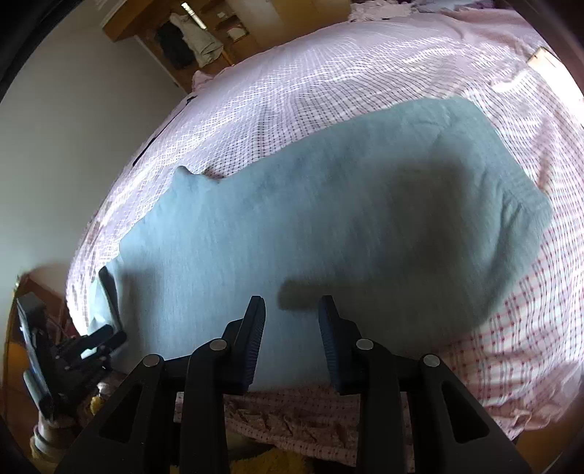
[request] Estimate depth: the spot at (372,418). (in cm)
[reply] 4.4 centimeters
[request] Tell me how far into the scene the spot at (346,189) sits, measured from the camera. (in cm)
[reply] 13.2 centimeters
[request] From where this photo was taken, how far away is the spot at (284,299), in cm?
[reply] 13.4 centimeters
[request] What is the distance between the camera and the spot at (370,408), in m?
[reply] 0.047 meters
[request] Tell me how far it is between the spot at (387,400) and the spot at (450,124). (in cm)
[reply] 14.3 centimeters
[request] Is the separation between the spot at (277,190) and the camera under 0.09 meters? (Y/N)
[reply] N
